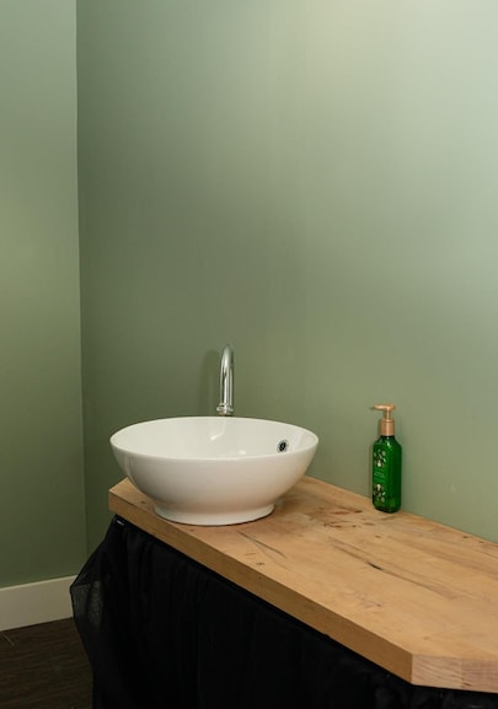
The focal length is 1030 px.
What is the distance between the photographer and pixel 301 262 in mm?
2412

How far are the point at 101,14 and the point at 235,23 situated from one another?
838 millimetres

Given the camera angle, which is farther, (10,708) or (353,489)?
(10,708)

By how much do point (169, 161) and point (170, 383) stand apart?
2.12ft

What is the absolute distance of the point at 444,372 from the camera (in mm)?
2009

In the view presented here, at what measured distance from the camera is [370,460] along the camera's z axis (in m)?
2.23

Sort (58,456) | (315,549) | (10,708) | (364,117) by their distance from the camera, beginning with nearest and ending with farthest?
(315,549)
(364,117)
(10,708)
(58,456)

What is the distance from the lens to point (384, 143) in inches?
83.8

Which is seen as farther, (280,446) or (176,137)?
(176,137)

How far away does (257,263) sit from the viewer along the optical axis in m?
2.58

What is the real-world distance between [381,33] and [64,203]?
1.65 m

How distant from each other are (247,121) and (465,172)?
810mm

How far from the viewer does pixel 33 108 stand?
3407mm

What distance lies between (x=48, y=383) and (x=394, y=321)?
1.70 meters

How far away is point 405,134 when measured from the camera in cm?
207

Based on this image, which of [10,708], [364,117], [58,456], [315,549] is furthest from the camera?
[58,456]

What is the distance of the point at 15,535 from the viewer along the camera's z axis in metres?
3.50

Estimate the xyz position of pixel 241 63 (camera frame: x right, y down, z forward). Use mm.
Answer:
(-19, -730, 2588)

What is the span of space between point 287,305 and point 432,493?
2.11 ft

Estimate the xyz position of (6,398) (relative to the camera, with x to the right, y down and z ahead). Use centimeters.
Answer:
(-81, 15, 344)

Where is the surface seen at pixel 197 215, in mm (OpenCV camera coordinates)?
(-142, -382, 2835)

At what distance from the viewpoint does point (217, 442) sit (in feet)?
7.77

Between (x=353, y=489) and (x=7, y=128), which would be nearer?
(x=353, y=489)
